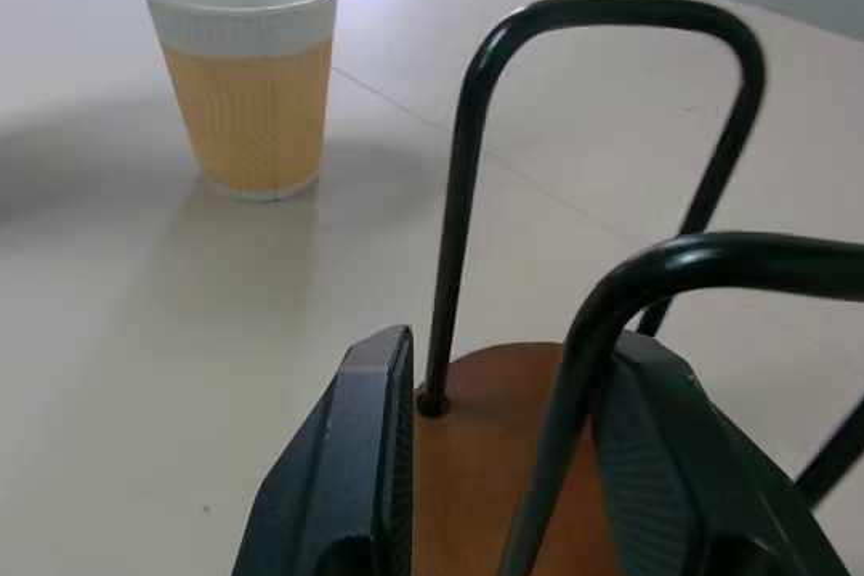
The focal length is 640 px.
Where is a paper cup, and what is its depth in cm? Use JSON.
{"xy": [244, 20], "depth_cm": 23.0}
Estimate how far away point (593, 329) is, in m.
0.078
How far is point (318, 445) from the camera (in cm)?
7.0
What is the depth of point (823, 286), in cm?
7.1
